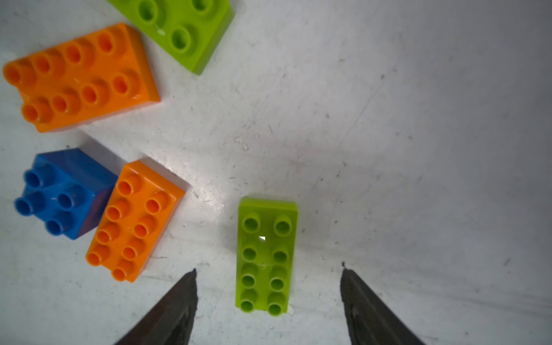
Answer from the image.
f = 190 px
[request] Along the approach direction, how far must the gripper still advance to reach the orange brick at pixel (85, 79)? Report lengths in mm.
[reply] 32 millimeters
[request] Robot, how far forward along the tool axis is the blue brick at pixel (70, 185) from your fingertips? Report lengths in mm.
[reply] 16 millimeters
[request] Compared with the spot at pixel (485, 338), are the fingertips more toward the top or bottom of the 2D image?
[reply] Top
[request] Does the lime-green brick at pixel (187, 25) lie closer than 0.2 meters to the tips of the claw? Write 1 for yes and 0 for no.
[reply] 1
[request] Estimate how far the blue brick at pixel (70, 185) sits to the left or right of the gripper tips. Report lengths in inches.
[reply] Left by 3.8 inches
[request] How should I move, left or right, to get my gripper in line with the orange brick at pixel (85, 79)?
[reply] Left
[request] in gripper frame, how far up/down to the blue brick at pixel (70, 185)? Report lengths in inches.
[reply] Up by 1.6 inches
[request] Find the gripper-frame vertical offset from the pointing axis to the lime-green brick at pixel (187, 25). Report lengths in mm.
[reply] Up by 103 millimeters
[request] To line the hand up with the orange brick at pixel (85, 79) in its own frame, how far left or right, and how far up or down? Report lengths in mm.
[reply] Left by 85 millimeters and up by 84 millimeters
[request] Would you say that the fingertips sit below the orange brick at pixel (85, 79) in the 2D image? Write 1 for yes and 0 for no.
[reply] 1
